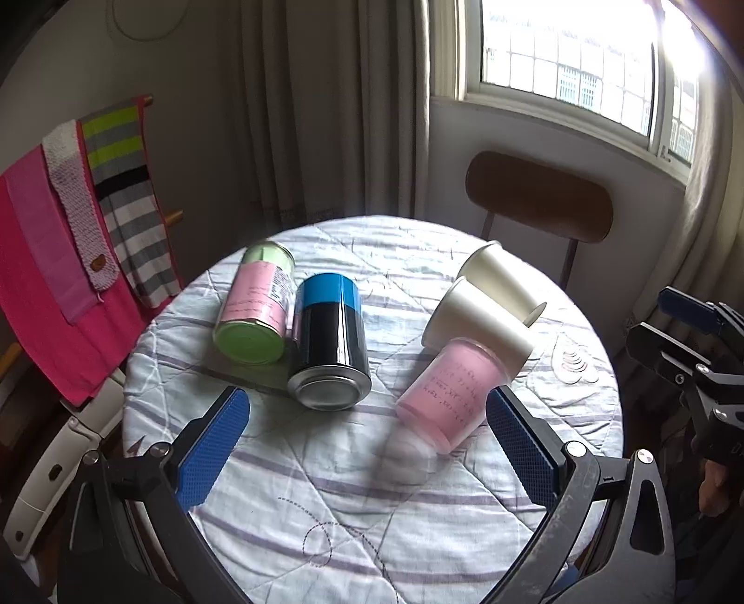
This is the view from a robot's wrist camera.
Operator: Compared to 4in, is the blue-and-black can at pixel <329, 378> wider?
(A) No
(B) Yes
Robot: A
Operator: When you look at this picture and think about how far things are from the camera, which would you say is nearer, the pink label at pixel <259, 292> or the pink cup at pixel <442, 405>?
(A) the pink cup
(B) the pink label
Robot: A
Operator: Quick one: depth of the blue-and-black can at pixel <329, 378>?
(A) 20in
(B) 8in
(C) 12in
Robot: B
